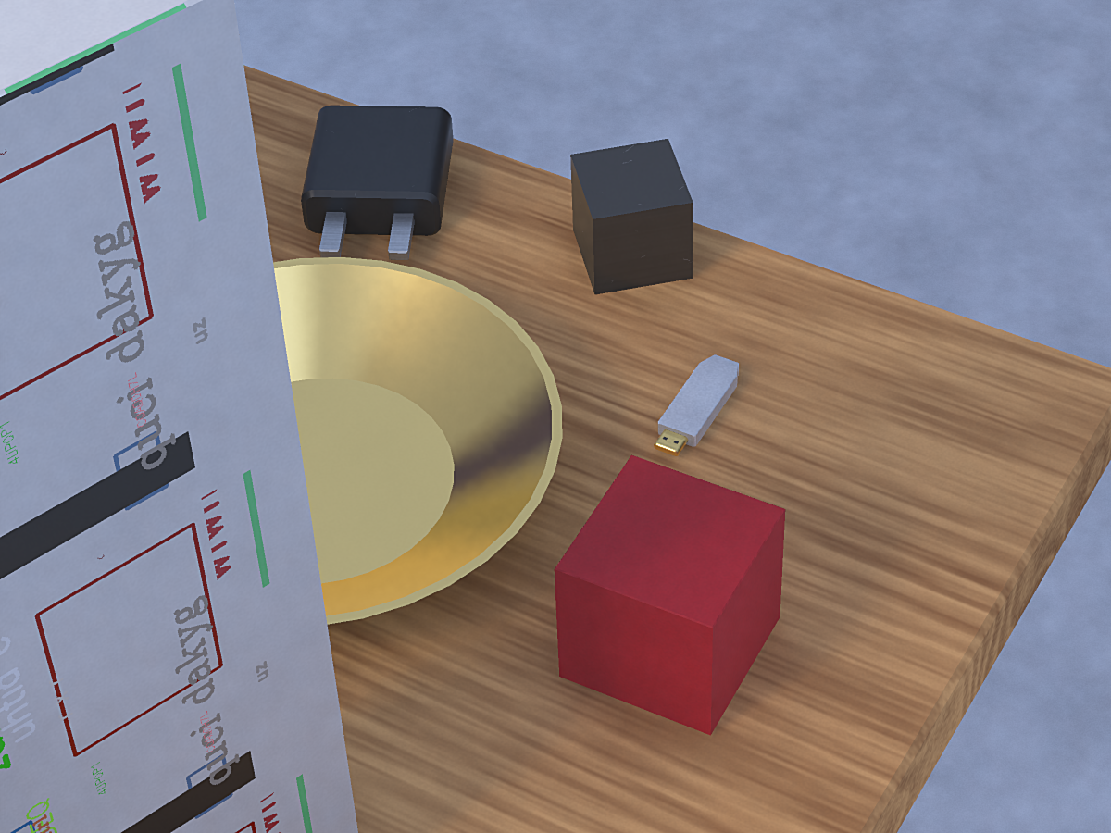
Verify: pixel column 699, row 627 has smaller depth from the camera than the cube at column 631, row 216. True or false?
True

whats closer to the camera the plug at column 377, row 175 or pixel column 262, row 601
Closer: pixel column 262, row 601

How far apart are pixel column 746, row 609 and the plug at column 377, row 175 in real space, point to point? (in cm)
Approximately 22.3 cm.

How far from the camera would you say pixel column 162, row 627 is? (in cm)
Approximately 54.3 cm.

